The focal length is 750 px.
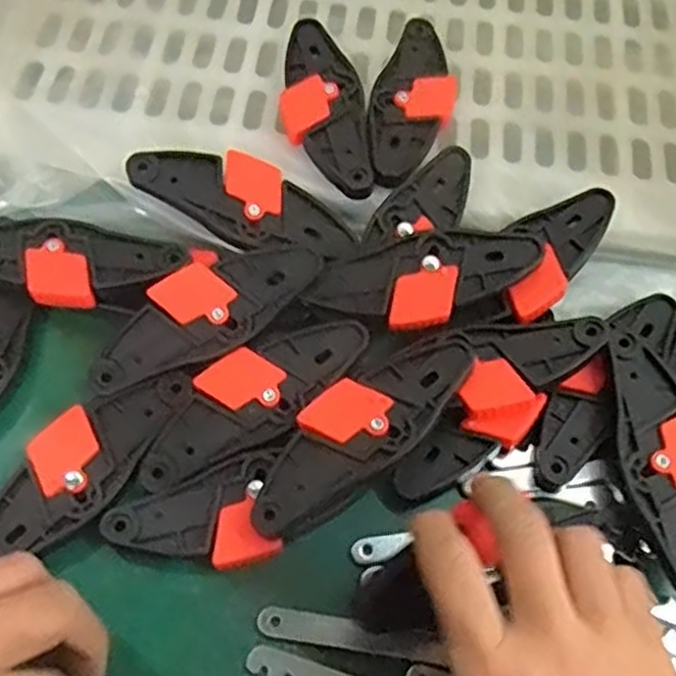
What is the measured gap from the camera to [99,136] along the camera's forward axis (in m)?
0.427

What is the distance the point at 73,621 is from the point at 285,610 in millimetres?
94

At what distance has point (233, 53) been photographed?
0.462 metres

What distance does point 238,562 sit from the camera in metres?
0.338

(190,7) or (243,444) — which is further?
(190,7)

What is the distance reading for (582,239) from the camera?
0.399 m

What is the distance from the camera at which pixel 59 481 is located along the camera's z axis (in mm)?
348

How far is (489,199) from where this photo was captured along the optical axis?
413 millimetres

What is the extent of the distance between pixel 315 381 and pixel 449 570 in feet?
0.431

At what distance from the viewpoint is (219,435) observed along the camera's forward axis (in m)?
0.361

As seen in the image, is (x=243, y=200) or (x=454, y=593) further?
(x=243, y=200)

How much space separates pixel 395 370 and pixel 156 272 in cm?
13.1

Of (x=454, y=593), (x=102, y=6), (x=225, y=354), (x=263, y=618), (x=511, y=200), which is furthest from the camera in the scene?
(x=102, y=6)

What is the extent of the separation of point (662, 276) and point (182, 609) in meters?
0.304

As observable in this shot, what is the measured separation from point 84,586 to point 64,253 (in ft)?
0.545

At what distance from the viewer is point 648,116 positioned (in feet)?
1.475

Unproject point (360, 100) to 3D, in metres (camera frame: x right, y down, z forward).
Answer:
(0.013, -0.136, 0.434)

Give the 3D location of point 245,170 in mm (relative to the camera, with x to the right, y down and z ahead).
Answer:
(-50, -90, 406)

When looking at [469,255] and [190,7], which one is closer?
[469,255]

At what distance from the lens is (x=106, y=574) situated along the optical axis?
0.334 meters

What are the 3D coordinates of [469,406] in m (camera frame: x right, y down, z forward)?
(0.063, 0.033, 0.359)

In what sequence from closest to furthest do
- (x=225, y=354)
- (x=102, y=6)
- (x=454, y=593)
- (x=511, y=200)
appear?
(x=454, y=593) → (x=225, y=354) → (x=511, y=200) → (x=102, y=6)
